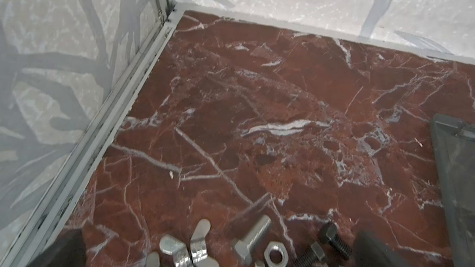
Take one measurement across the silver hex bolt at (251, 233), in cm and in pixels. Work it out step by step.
Actual size ≈ 4.7 cm
Edges: (239, 258), (261, 216)
Apparent size = √((261 - 239)² + (258 - 216)²) = 47 px
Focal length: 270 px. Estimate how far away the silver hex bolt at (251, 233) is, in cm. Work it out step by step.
Depth = focal length · actual size / apparent size = 270 · 4.7 / 47 = 27.0 cm
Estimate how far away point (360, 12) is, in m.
0.45
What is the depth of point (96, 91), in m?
0.44
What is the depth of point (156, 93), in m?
0.41
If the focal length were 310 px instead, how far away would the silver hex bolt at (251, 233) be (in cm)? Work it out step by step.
Depth = focal length · actual size / apparent size = 310 · 4.7 / 47 = 31.0 cm
